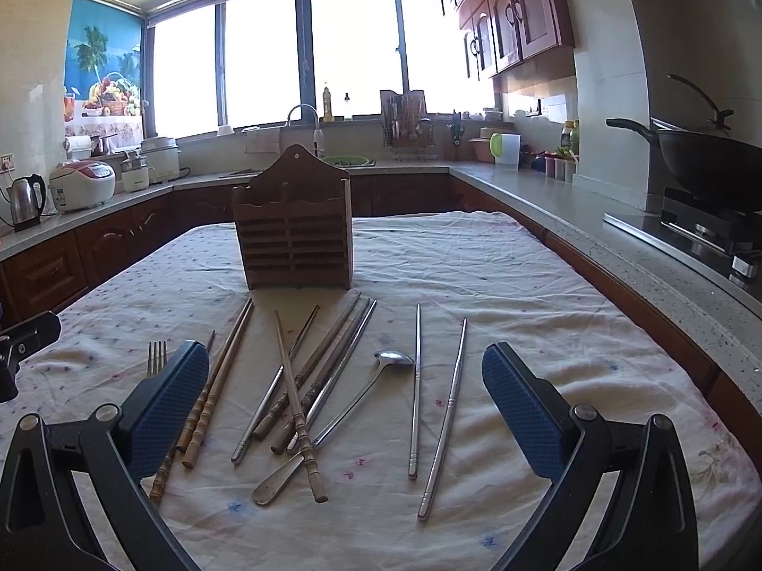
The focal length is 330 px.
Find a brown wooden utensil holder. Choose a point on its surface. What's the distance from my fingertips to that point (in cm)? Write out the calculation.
Where the fingertips would meet: at (347, 338), depth ≈ 12.9 cm
Brown wooden utensil holder: at (295, 230), depth ≈ 40.2 cm
Forward = object depth − fingertip depth = 40.2 − 12.9 = 27.3 cm
Right of the fingertips ≈ -6.2 cm
Down from the fingertips ≈ -5.9 cm
Total distance = √(forward² + right² + down²) = √(27.3² + (-6.2)² + (-5.9)²) = 28.6 cm
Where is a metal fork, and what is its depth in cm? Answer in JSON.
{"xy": [157, 353], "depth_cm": 27.9}
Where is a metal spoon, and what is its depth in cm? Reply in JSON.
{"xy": [337, 425], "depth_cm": 20.5}
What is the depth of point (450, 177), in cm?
141.8
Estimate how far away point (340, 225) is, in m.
0.394
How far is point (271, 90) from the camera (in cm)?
208.4
